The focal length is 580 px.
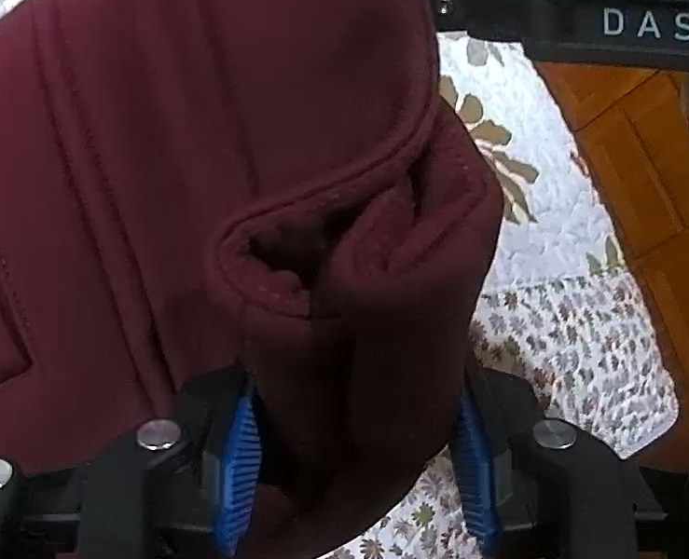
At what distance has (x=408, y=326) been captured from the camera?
0.272ft

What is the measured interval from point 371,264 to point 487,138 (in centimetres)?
36.4

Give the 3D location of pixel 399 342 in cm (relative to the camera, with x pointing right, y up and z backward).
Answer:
(0.8, -0.9, -8.4)

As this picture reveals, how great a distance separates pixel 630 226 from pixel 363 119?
55.76 inches

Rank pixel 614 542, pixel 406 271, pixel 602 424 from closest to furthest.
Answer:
pixel 614 542 → pixel 406 271 → pixel 602 424

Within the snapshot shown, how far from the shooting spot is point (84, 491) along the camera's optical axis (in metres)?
0.07

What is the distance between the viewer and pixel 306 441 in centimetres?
10.0

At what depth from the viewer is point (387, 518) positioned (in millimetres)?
264

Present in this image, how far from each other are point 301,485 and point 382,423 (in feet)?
0.09

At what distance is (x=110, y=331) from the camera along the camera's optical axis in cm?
12.9

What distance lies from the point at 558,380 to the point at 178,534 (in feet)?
1.11

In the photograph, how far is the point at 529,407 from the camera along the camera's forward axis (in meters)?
0.09

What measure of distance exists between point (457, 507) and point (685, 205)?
1.20 m

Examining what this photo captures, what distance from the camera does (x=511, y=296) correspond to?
1.190ft

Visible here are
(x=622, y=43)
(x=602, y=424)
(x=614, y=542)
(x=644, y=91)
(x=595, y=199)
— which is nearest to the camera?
(x=614, y=542)

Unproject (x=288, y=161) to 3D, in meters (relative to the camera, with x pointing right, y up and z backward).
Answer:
(-0.010, 0.021, -0.102)

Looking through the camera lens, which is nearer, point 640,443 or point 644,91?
point 640,443

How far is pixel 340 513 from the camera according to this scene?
11.2 centimetres

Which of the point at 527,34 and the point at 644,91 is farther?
the point at 644,91

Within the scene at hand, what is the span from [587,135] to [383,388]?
1.48m

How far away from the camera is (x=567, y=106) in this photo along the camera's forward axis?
1413mm

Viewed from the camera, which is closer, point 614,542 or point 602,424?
point 614,542

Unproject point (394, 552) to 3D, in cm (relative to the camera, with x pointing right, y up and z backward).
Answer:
(2.4, -13.5, -25.9)
